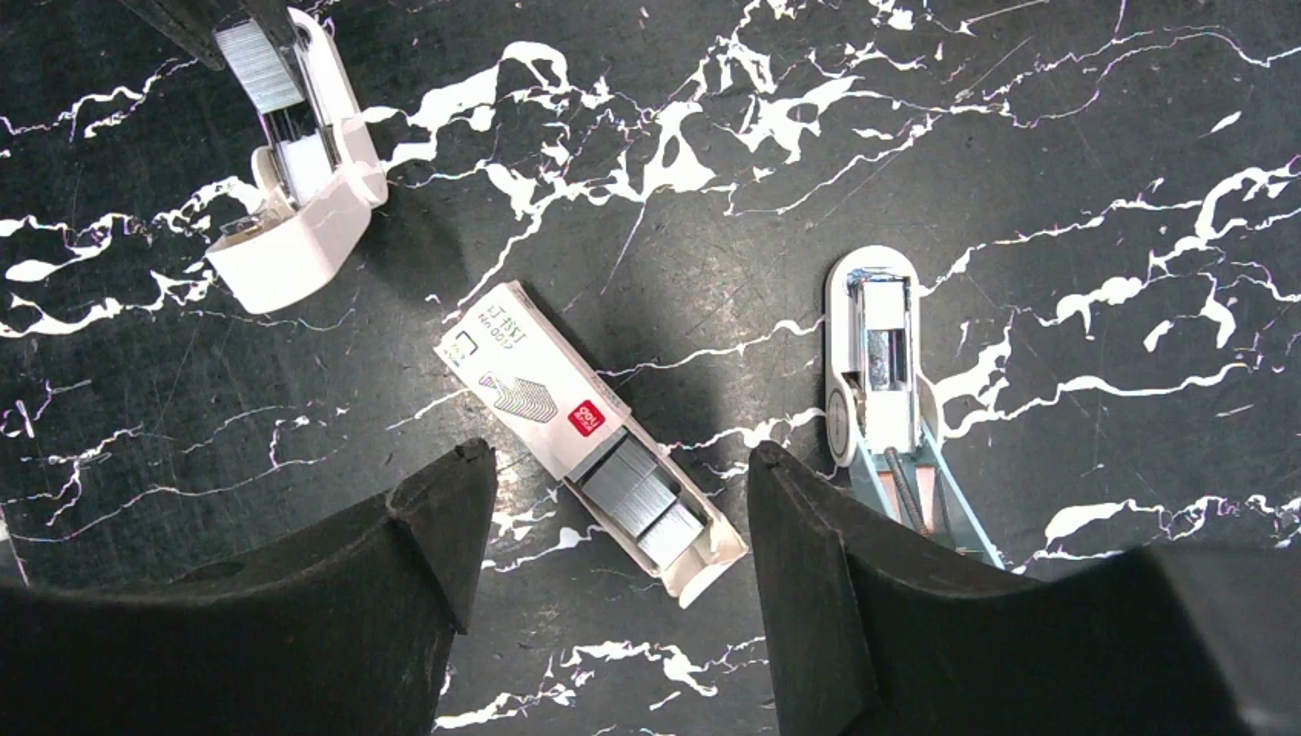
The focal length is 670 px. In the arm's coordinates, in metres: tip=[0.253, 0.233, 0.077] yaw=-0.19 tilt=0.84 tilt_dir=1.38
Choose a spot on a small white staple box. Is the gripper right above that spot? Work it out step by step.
Small white staple box: pixel (503, 351)
Where the gripper would land: (623, 429)
Gap right in the image ≈ -0.033 m
Gap up in the image ≈ 0.023 m
Image right, in the arm's axes = (cos(yaw), sin(yaw)) = (cos(-0.19), sin(-0.19)) = (0.982, -0.189)
Image up, in the arm's axes = (-sin(yaw), cos(yaw)) = (0.189, 0.982)
Move = gap right × image right + gap up × image up = -0.033 × (0.982, -0.189) + 0.023 × (0.189, 0.982) = (-0.028, 0.029) m
Target = tip + move = (0.253, 0.233) + (-0.028, 0.029) = (0.225, 0.262) m
Distance to move = √((-0.028)² + 0.029²) = 0.040 m
Lined up (within 0.02 m)? 0.040 ≥ 0.02, so no
